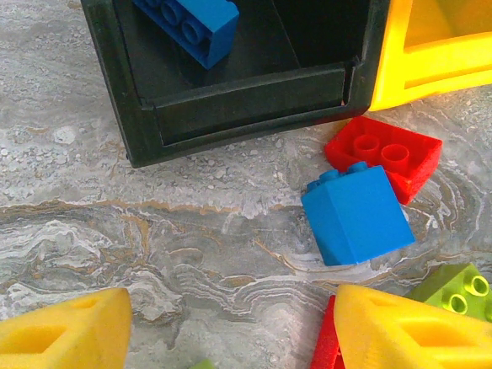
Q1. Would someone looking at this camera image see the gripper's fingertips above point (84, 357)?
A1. Yes.

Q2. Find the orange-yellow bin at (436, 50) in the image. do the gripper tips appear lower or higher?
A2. Lower.

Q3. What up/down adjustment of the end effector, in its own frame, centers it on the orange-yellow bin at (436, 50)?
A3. Up: 6.0 centimetres.

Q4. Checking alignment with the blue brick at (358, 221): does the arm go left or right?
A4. Right.

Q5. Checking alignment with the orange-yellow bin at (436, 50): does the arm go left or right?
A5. Right.

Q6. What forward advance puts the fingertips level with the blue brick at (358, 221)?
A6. 5.6 centimetres.

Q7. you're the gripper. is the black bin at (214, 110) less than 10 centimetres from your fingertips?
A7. Yes.

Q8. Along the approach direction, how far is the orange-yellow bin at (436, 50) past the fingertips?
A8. 10.7 centimetres.

